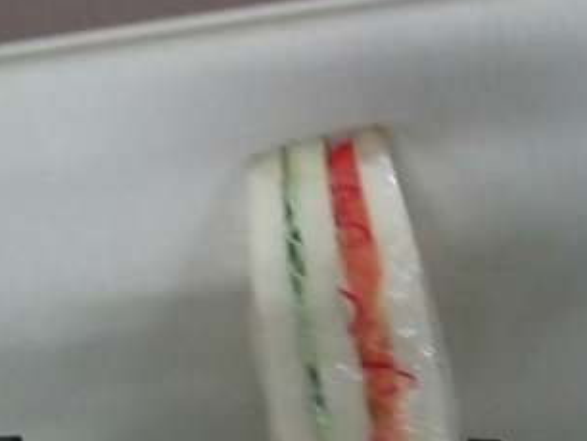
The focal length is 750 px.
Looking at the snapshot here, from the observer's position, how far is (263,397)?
28.5 centimetres

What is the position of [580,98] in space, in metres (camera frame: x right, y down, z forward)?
(0.096, -0.041, 0.247)

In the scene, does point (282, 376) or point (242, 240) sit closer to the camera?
point (282, 376)

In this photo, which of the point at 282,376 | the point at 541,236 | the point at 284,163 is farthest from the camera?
the point at 541,236

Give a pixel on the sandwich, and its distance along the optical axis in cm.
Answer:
[350, 394], 20.4 cm

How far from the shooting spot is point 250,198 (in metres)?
0.24

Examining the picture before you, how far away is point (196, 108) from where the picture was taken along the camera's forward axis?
0.821ft

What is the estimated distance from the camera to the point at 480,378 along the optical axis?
0.924 ft

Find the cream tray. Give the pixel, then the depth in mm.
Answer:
(35,179), 259 mm

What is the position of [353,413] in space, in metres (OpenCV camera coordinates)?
(0.017, 0.053, 0.204)

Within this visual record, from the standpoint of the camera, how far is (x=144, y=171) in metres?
0.26

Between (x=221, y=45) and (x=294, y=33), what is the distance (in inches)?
0.95

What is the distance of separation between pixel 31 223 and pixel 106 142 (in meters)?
0.04

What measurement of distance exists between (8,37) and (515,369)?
0.707 feet

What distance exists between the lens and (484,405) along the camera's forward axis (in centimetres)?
28.5

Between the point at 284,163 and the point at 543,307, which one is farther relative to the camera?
the point at 543,307

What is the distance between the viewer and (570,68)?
0.24 metres

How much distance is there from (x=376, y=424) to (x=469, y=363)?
88 mm

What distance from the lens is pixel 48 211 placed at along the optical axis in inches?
10.36
